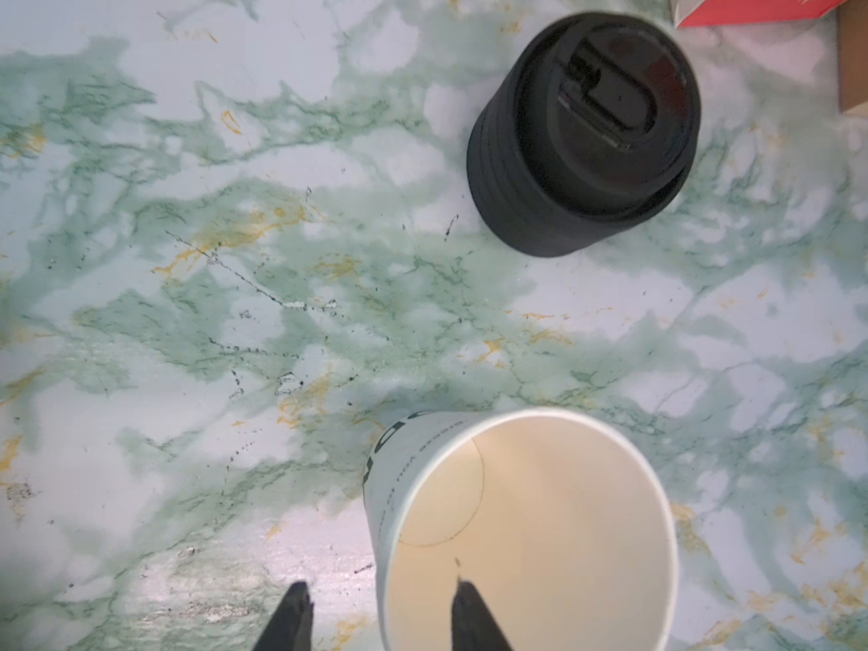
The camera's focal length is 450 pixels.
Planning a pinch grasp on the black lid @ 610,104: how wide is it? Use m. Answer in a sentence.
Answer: The breadth of the black lid @ 610,104 is about 0.076 m.
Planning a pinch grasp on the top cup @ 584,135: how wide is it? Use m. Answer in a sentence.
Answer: The breadth of the top cup @ 584,135 is about 0.089 m.
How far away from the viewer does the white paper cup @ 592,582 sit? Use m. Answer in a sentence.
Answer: Measured from the camera, the white paper cup @ 592,582 is 0.149 m away.
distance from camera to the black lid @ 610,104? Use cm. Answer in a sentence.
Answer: The range from the camera to the black lid @ 610,104 is 18.4 cm.
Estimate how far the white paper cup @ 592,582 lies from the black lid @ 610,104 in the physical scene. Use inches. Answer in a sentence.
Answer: From the black lid @ 610,104 to the white paper cup @ 592,582 it is 6.7 in.
